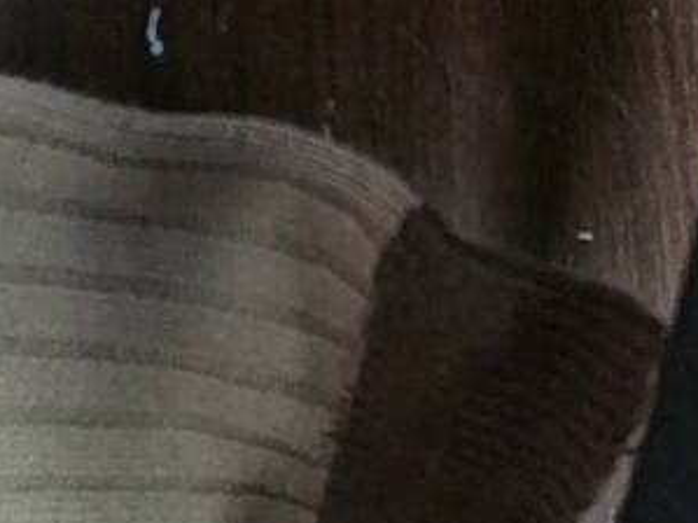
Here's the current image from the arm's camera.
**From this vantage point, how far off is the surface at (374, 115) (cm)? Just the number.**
9.4

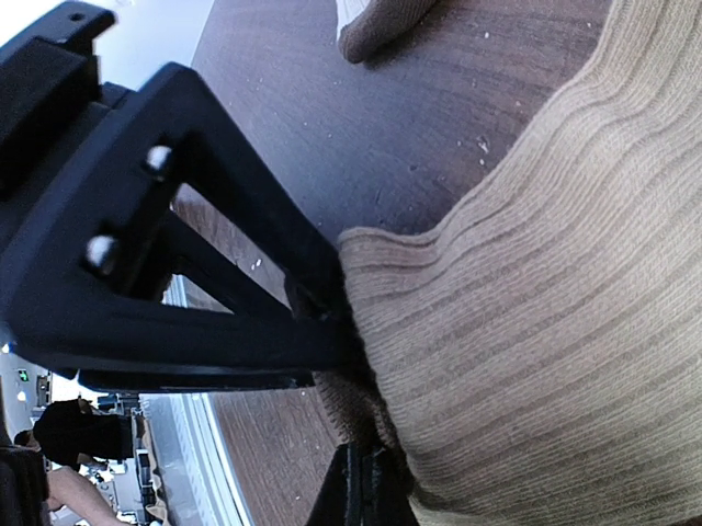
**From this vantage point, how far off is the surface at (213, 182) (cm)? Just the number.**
7.8

